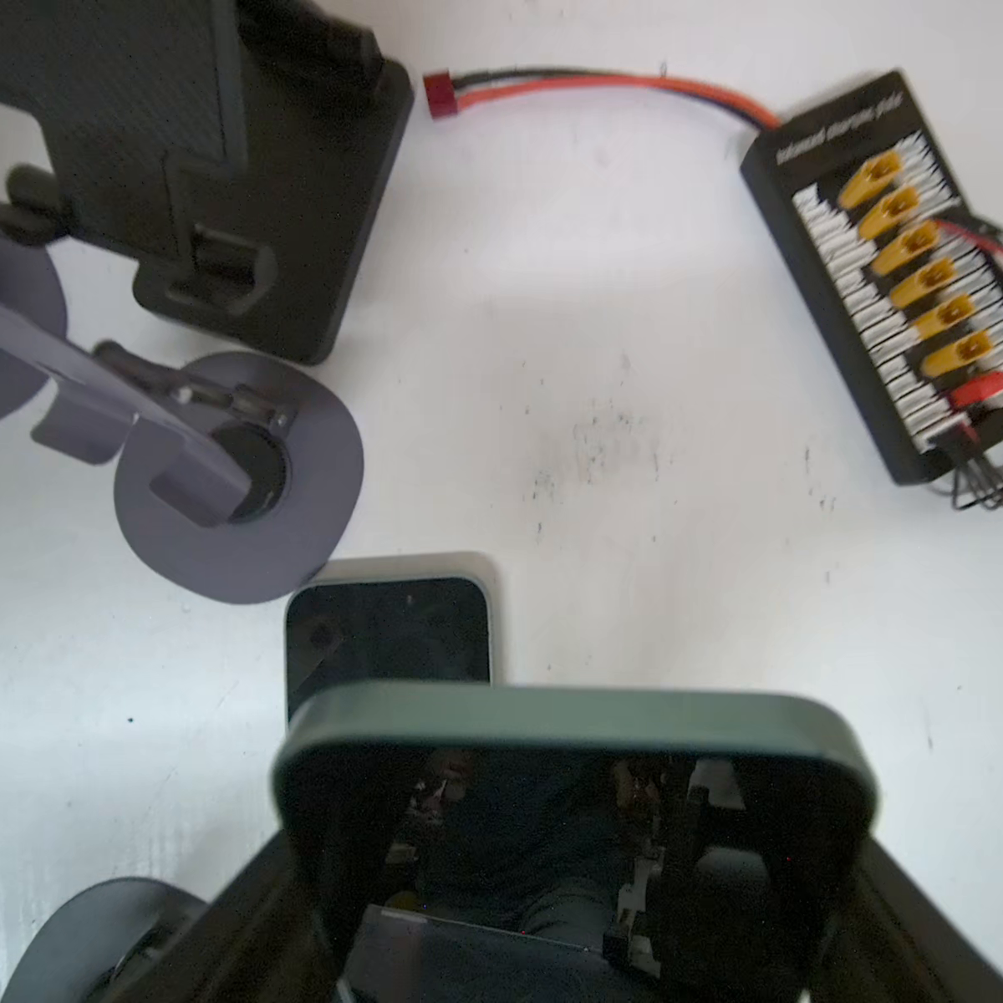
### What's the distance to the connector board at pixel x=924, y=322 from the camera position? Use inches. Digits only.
8.5

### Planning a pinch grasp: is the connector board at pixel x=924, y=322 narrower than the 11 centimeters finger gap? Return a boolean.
True

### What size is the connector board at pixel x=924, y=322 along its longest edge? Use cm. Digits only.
14.2

